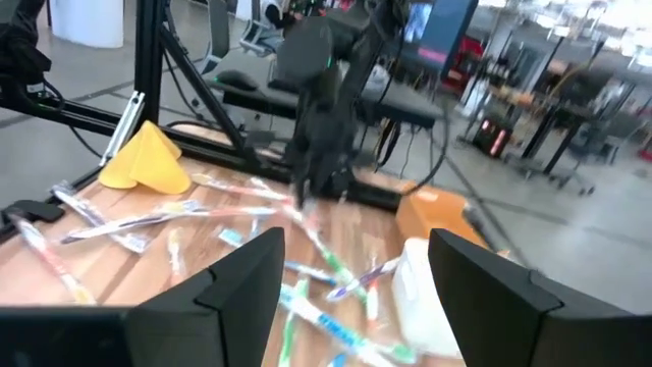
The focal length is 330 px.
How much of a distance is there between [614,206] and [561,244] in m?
2.18

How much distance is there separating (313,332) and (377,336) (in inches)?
3.31

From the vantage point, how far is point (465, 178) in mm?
3758

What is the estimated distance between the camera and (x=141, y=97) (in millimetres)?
605

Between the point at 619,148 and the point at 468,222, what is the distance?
5.57 metres

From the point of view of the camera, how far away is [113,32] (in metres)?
3.63

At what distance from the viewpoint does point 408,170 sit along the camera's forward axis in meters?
3.15

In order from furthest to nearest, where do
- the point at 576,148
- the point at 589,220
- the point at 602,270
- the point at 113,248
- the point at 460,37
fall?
the point at 576,148
the point at 589,220
the point at 602,270
the point at 460,37
the point at 113,248

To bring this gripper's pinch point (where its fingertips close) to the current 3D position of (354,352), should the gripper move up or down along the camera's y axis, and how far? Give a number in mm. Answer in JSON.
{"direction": "down", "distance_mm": 176}

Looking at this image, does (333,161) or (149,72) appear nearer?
(333,161)

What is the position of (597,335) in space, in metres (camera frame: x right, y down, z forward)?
(0.039, 0.022, 0.047)

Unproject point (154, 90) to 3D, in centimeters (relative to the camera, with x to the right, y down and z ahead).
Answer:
(-32.0, -17.7, 61.1)

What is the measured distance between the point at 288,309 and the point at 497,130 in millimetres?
5277

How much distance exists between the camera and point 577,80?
4084mm

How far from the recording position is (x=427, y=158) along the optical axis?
144.39 inches

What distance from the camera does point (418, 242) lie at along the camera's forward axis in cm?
49.1

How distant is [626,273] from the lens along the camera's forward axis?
2.82 m

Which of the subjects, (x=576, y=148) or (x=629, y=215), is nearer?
(x=629, y=215)

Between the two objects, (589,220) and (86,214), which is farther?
(589,220)

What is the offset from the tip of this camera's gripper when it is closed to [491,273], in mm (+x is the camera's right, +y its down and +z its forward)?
(26, 1, -37)

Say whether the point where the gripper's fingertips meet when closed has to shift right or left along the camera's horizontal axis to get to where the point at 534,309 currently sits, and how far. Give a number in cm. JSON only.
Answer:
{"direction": "right", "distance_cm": 2.7}

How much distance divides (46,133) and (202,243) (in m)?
2.39

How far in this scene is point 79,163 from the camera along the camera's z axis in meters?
1.95

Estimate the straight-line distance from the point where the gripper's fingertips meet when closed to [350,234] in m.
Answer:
0.49

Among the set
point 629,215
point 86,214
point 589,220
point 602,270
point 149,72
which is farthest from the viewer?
point 629,215

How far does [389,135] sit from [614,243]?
10.763 ft

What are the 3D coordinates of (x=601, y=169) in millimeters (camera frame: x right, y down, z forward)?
(4228, -245, 5026)
